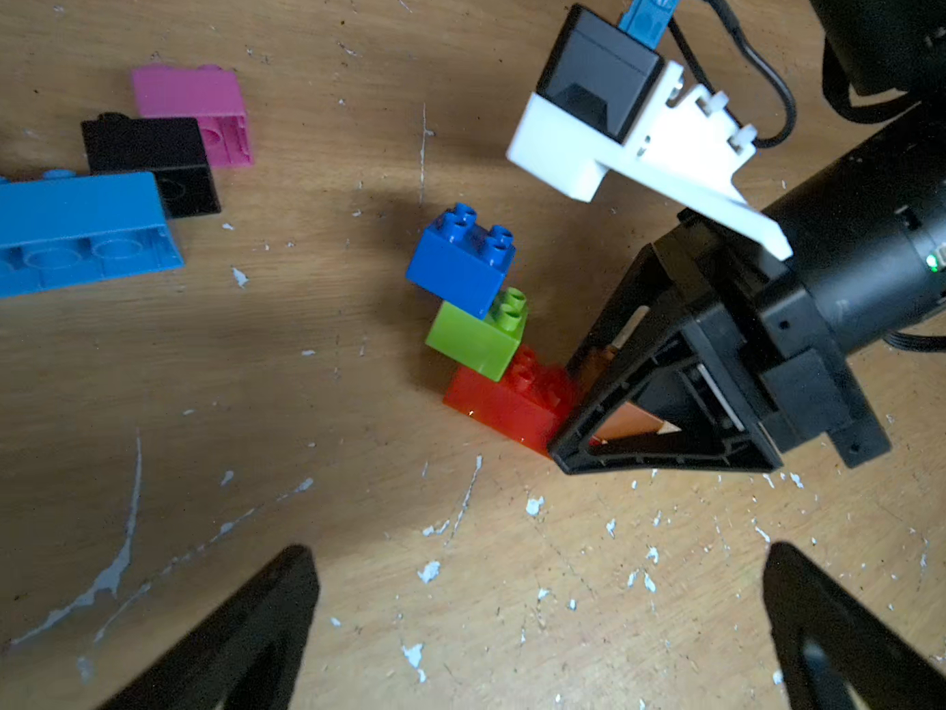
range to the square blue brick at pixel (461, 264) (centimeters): 15.4
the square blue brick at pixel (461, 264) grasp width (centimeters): 3.1
